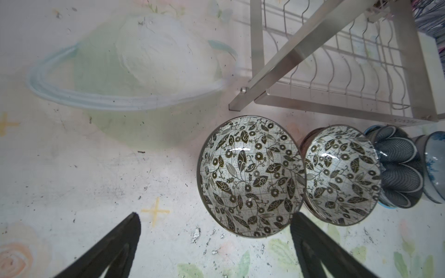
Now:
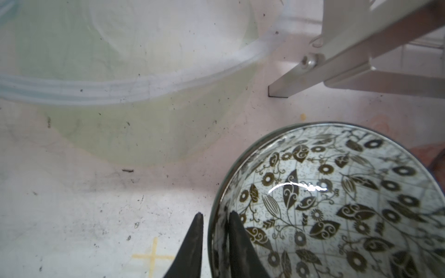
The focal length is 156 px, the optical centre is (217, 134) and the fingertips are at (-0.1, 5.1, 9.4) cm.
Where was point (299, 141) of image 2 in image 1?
[241, 127]
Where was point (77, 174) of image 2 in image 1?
[107, 153]
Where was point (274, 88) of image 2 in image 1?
[231, 105]
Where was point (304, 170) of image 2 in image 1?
[248, 148]
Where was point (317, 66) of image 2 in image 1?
[247, 92]
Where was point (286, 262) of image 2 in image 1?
[240, 200]
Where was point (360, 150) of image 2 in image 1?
[267, 130]
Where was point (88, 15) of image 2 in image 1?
[121, 58]
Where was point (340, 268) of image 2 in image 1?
[267, 198]
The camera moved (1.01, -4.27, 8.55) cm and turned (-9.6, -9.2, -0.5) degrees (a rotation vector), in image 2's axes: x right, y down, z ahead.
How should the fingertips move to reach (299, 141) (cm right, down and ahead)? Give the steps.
Same point in image 1: (241, 127)
Lens distortion: small
Without the rotation = (241, 127) rotated by (9.6, 9.2, 0.5) degrees = (269, 100)
Parallax in y = 100 - 141 = -41 px
Pixels from centre = 100 - 134 = -34 px
Depth = (focal length * move down - pixels from centre * move ahead) / parallax = (156 * (-4.27) - (-34) * 8.55) / (-41) = (-666.12 - (-290.7)) / (-41) = -375.42 / (-41) = 9.2 cm
Right of the camera = (x - centre x) * depth / focal length = (299 - 217) * 9.2 / 156 = 4.8 cm
Down from the camera = (y - centre y) * depth / focal length = (141 - 134) * 9.2 / 156 = 0.4 cm
From the fingertips = (right, down, depth) - fingertips = (4.8, 0.4, 9.2) - (-0.1, 5.1, 9.4) = (4.9, -4.7, -0.2) cm
Would the fingertips close on that exact spot? no
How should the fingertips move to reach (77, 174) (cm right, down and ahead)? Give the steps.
Same point in image 1: (107, 153)
Lens distortion: small
Without the rotation = (107, 153) rotated by (9.6, 9.2, 0.5) degrees = (141, 125)
Parallax in x = 141 - 77 = 64 px
Pixels from centre = 141 - 217 = -76 px
Depth = (focal length * move right - pixels from centre * move ahead) / parallax = (156 * 1.01 - (-76) * 8.55) / 64 = (157.56 - (-649.8)) / 64 = 807.36 / 64 = 12.6 cm
Right of the camera ~ -11.2 cm
Down from the camera ~ 3.1 cm
From the fingertips = (right, down, depth) - fingertips = (-11.2, 3.1, 12.6) - (-0.1, 5.1, 9.4) = (-11.1, -2.0, 3.2) cm
Would the fingertips close on that exact spot? no
